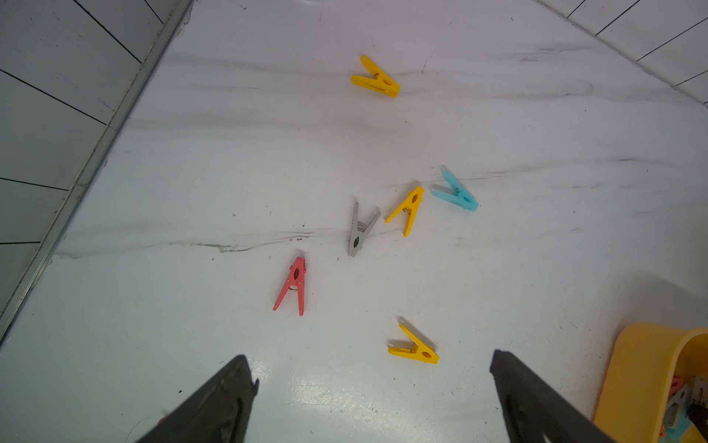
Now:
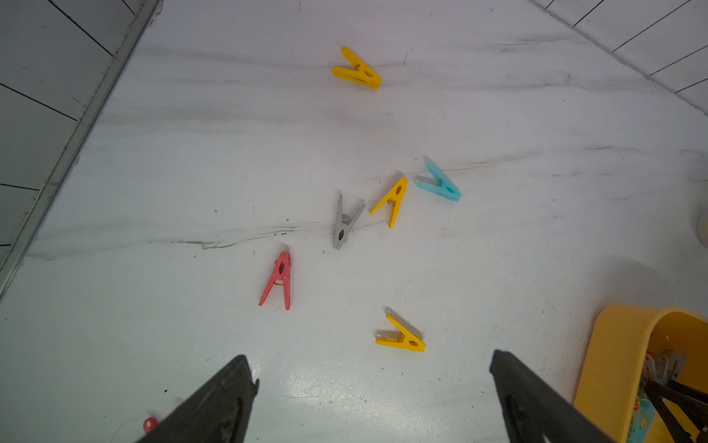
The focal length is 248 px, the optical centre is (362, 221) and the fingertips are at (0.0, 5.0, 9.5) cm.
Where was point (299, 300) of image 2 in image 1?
[312, 306]
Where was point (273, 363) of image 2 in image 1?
[285, 368]
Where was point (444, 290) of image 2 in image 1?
[459, 301]
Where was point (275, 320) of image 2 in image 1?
[288, 325]
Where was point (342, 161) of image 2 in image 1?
[358, 169]
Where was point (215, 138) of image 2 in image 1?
[235, 144]
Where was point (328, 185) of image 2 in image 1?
[343, 192]
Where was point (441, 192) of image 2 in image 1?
[457, 202]
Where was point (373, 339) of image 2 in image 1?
[385, 348]
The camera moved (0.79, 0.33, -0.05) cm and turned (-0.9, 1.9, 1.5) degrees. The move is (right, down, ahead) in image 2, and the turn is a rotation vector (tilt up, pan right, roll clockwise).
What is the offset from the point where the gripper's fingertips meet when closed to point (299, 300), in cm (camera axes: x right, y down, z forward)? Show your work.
Match in image 1: (312, 306)
Lens distortion: small
Without the rotation = (312, 306) rotated by (0.9, -1.9, -1.5) degrees = (306, 304)
Disparity in x = 306 - 299 = 7 px, too small to triangulate
Estimated depth ≈ 26.8 cm
Right of the camera ≈ -6.8 cm
Down from the camera ≈ 8.0 cm
Offset = (right, down, depth) - fingertips = (-6.8, 8.0, 26.8) - (0.0, 5.0, 9.5) = (-6.8, 3.0, 17.3) cm
Between the fingers? no
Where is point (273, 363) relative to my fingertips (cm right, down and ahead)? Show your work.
Match in image 1: (285, 368)
Lens distortion: small
Without the rotation = (285, 368) rotated by (0.9, -1.9, -1.5) degrees = (280, 366)
Disparity in x = 280 - 273 = 7 px, too small to triangulate
Estimated depth ≈ 26.1 cm
Right of the camera ≈ -9.4 cm
Down from the camera ≈ 14.0 cm
Offset = (right, down, depth) - fingertips = (-9.4, 14.0, 26.1) - (0.0, 5.0, 9.5) = (-9.4, 9.0, 16.6) cm
Between the fingers? no
